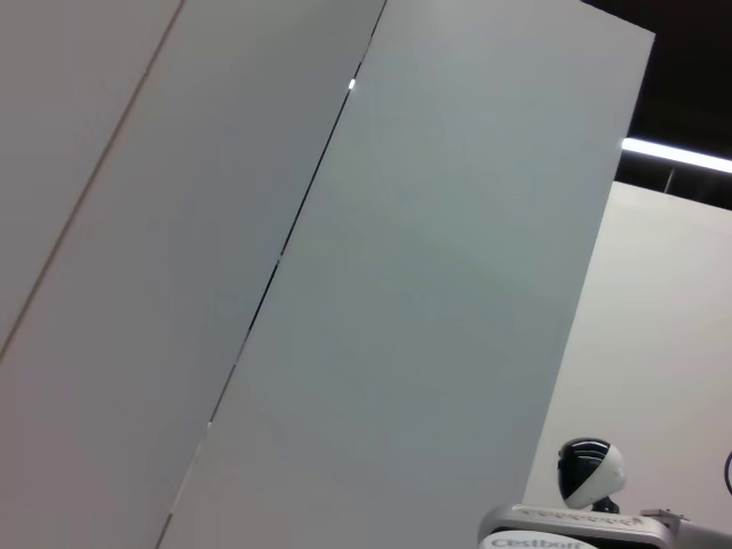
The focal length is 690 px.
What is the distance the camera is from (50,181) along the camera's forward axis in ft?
1.497

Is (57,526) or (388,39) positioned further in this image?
(388,39)

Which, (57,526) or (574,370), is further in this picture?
(574,370)

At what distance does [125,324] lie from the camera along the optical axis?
0.589 metres

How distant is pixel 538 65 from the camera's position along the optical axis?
0.984 metres

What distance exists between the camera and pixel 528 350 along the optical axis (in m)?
0.879

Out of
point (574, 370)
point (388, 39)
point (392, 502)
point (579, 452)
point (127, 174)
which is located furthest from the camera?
point (574, 370)

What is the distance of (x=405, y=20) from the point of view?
38.89 inches

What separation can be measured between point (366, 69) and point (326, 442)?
19.82 inches

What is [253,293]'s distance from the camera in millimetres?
833

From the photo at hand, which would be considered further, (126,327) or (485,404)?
(485,404)

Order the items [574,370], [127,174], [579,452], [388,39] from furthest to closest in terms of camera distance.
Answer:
[574,370] > [579,452] > [388,39] > [127,174]

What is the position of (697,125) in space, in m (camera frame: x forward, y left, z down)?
(4.036, -1.942, -0.875)

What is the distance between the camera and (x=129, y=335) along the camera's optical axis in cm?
60.1

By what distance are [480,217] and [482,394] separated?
23.1 centimetres

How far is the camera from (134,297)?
1.932 ft

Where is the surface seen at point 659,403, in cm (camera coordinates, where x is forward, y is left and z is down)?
(279.9, -119.7, 50.1)

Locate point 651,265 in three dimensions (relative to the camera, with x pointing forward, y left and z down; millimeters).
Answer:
(3102, -1293, -51)

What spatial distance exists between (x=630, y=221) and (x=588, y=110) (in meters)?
2.430

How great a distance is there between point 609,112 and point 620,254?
232.9 cm

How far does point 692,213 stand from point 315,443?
9.598 ft

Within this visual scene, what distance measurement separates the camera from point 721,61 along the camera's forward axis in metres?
3.642

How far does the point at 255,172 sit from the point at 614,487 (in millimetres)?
1567
